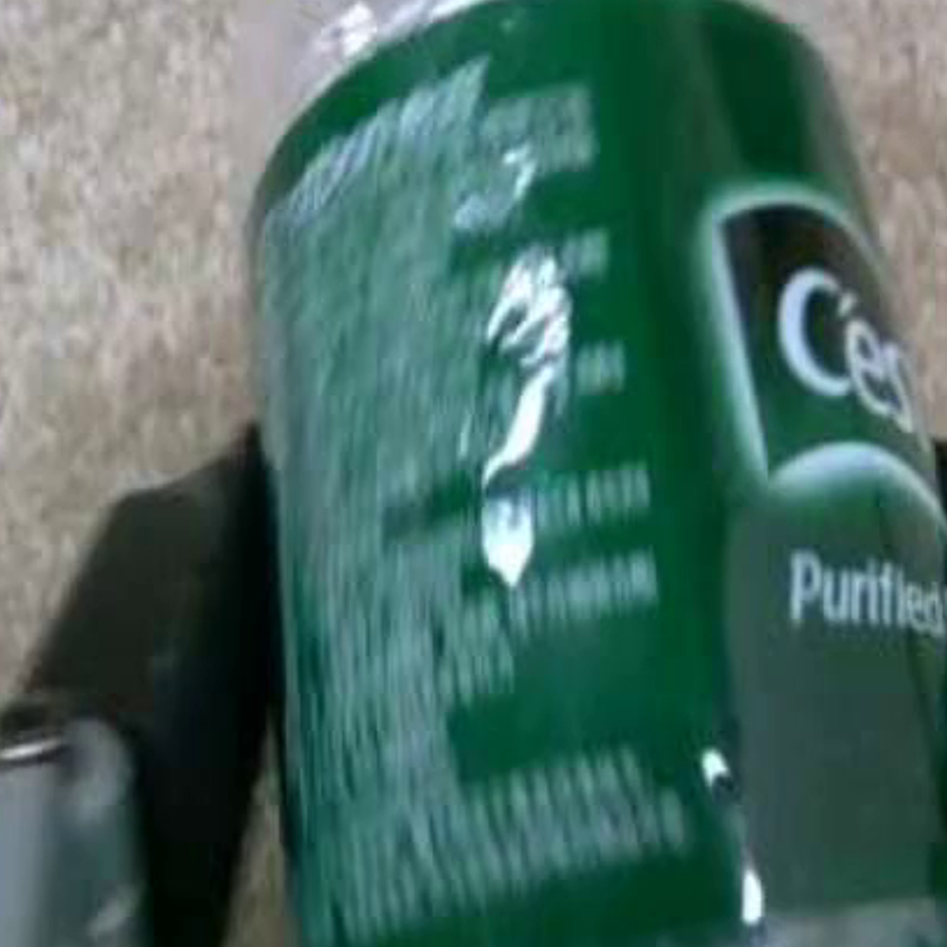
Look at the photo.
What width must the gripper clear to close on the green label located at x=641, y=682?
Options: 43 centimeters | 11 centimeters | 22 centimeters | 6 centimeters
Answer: 6 centimeters
